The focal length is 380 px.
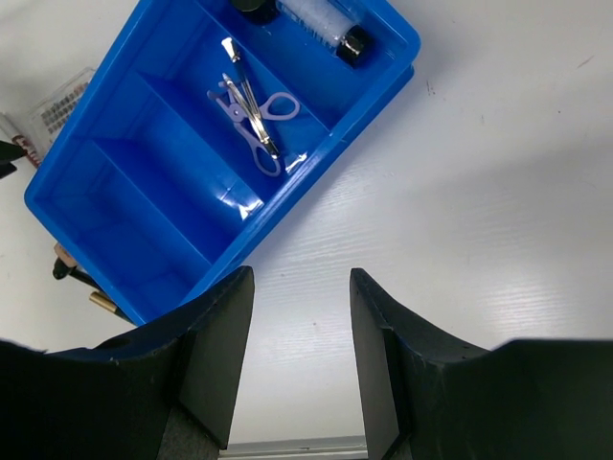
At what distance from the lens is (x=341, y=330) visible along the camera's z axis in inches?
15.55

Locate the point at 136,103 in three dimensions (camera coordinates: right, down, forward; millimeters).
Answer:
(-177, -123, 369)

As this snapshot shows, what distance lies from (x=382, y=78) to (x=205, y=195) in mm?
226

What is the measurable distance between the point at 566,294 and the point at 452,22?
260 mm

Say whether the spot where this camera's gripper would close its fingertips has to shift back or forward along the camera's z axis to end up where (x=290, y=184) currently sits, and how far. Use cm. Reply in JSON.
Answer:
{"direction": "forward", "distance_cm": 14.4}

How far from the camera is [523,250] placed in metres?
0.34

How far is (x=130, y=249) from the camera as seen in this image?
41.0 centimetres

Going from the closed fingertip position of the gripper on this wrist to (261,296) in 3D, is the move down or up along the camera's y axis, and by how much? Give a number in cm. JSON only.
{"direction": "down", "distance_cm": 5.7}

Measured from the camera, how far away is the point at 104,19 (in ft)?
1.31

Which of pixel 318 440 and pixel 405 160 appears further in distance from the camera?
pixel 318 440

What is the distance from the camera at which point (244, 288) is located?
0.441ft

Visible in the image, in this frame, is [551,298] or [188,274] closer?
[551,298]

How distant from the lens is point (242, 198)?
392 mm

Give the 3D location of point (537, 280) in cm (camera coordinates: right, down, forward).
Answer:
(20.2, 4.8, 33.9)

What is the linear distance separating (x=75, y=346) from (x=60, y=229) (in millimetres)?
215

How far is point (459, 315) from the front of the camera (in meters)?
0.36

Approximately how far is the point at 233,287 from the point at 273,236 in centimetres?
27.8

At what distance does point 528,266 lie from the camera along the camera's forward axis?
33.9 centimetres

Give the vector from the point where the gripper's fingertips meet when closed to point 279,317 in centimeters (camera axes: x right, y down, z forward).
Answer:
(-3.3, 8.0, 26.2)

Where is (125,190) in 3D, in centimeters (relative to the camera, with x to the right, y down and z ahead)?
(-21.6, -4.2, 42.7)

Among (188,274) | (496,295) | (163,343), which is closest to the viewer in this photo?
(163,343)

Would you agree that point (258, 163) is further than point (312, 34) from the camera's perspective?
Yes

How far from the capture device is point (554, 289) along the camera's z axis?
0.34 metres

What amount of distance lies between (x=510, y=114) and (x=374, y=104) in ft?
0.44

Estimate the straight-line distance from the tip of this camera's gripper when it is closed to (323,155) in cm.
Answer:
15.5

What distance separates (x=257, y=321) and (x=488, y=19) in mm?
365

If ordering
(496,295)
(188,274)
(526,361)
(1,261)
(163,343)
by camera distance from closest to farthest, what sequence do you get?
(526,361)
(163,343)
(496,295)
(188,274)
(1,261)
